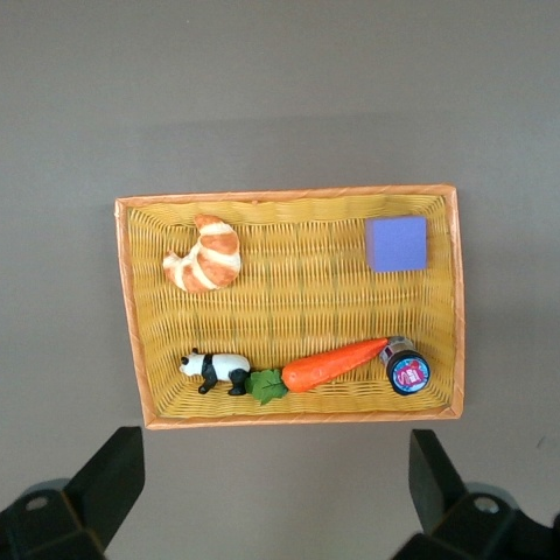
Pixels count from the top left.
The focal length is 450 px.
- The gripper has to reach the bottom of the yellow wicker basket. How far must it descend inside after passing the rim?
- ~6.5 cm.
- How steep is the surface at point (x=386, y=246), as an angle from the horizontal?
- ~2 degrees.
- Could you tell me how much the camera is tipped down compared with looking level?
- ~82 degrees.
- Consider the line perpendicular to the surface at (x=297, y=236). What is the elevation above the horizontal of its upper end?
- ~90 degrees.
